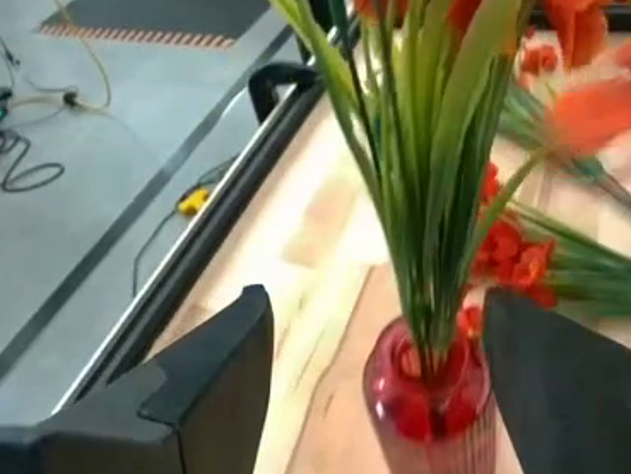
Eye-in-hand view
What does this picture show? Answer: Two dark gripper fingers are on either side of a red vase holding green stems and leaves, with more red and orange flowers lying on a wooden table and cables on the grey floor beyond.
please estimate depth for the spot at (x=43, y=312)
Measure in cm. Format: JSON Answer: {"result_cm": 166}
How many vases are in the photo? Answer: One
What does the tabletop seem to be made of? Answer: Light-coloured wood
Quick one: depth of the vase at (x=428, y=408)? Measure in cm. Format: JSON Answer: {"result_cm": 20}
